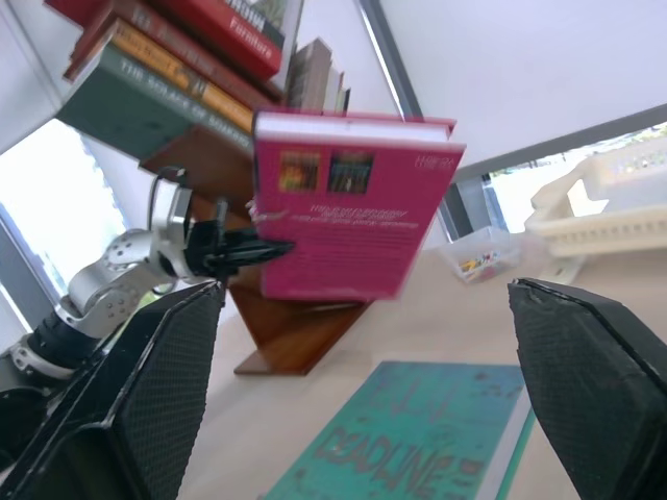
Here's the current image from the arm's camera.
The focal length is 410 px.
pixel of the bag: no bag in this image
range to point (446, 422): 0.334 metres
farther target (point (410, 48), point (418, 408)): point (410, 48)
viewer distance to the book at pixel (350, 209): 0.382 metres
